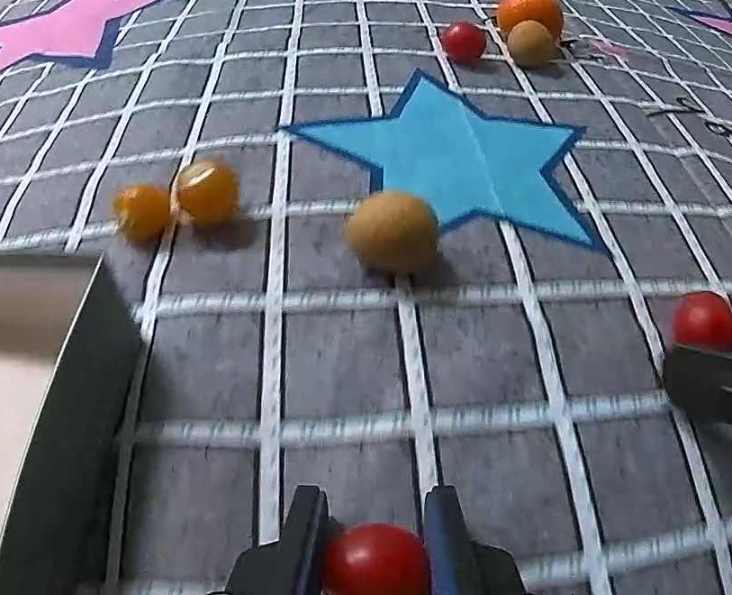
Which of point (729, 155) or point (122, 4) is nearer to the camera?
point (729, 155)

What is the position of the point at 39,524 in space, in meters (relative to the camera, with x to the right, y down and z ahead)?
(-0.069, 0.045, 0.095)

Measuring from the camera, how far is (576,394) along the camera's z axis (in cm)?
14.6

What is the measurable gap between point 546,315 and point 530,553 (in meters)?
0.074

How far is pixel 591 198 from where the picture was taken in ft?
0.666

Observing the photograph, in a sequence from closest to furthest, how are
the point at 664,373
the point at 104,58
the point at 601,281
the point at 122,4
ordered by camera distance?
1. the point at 664,373
2. the point at 601,281
3. the point at 104,58
4. the point at 122,4

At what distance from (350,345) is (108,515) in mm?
80

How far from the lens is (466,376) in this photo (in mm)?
150

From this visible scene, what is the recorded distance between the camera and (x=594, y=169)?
0.216 m

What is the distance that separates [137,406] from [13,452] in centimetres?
4.0

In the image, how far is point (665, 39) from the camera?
342 mm

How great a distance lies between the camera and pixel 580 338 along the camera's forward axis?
6.24 inches

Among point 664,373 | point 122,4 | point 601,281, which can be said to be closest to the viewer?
point 664,373

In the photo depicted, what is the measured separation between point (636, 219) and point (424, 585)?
0.161 metres

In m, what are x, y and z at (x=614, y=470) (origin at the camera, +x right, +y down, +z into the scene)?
(0.066, 0.044, 0.131)

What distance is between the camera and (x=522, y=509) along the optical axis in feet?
0.410

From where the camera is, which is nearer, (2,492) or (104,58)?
(2,492)

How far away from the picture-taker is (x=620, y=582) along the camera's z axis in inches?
4.39

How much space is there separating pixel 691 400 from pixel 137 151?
0.226 meters

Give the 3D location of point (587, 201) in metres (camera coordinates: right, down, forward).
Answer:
(0.085, -0.039, 0.201)

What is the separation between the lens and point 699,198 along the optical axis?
209mm

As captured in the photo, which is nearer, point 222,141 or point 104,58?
point 222,141

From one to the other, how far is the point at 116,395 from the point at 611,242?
16.9 centimetres
